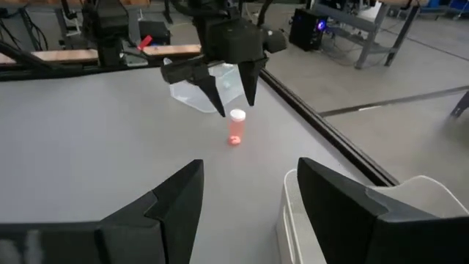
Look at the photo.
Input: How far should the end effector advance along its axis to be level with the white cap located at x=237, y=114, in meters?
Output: 0.281 metres.
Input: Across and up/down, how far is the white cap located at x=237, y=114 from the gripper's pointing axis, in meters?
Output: Left: 0.003 metres, down: 0.060 metres.
